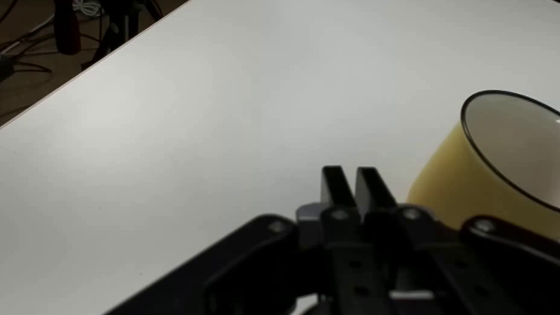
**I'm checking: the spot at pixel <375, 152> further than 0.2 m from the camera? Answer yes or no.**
yes

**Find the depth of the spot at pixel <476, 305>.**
approx. 0.085 m

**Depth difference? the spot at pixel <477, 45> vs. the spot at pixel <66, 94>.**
approx. 0.211 m

